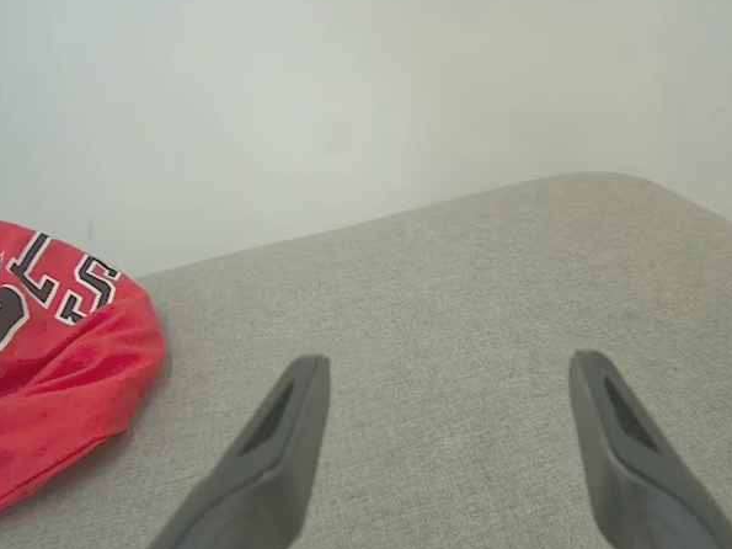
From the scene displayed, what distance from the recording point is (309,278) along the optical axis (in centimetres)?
39.0

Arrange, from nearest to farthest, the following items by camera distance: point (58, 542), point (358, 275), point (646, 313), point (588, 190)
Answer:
point (58, 542) < point (646, 313) < point (358, 275) < point (588, 190)

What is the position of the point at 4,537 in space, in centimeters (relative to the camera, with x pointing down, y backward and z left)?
(10.1, -24.1, 13.9)

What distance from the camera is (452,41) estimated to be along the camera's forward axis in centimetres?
58.1

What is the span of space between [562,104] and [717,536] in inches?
23.88

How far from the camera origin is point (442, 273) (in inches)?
14.12

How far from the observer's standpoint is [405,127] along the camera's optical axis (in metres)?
0.606

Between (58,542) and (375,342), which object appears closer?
(58,542)

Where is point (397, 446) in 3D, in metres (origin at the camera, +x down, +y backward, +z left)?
(0.068, -0.234, -0.013)

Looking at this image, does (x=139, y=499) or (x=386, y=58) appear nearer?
(x=139, y=499)

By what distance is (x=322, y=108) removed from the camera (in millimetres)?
592

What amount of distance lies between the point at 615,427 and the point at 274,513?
0.169 ft

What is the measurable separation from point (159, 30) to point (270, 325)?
0.336 m

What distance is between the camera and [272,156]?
1.981 ft

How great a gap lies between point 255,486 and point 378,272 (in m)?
0.297

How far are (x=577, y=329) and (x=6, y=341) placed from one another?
10.44 inches

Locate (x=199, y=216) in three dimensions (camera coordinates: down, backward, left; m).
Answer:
(-0.053, -0.618, 0.154)

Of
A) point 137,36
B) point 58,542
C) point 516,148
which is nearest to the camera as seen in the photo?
point 58,542

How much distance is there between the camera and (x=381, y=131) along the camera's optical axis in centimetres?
60.5

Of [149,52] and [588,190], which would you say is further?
[149,52]

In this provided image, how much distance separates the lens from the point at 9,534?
0.242 meters

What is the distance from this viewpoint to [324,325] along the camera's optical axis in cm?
33.0

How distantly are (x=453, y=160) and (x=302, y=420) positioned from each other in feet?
1.809
